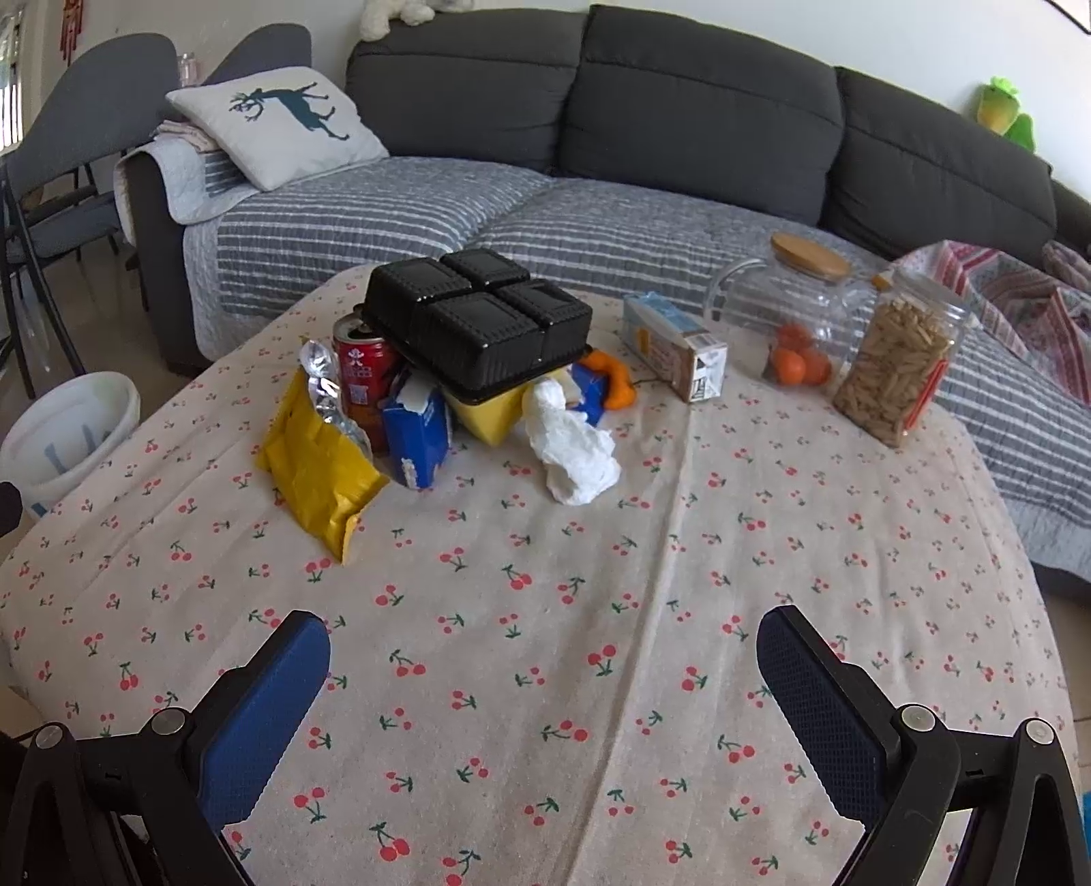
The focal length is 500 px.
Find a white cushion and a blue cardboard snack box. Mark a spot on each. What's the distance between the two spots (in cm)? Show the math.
White cushion: pixel (286, 124), depth ≈ 67.4 cm
Blue cardboard snack box: pixel (414, 414), depth ≈ 26.6 cm
Gap across the image ≈ 72.6 cm
Depth gap = 67.4 - 26.6 = 40.8 cm
Straight-line distance = √(gap across the image² + depth gap²) = √(72.6² + 40.8²) = 83.3 cm
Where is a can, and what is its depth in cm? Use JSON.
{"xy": [369, 361], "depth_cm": 27.4}
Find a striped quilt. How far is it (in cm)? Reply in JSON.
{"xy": [604, 238], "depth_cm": 56.9}
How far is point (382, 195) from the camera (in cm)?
64.9
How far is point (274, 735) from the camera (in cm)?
7.3
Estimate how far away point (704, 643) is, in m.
0.23
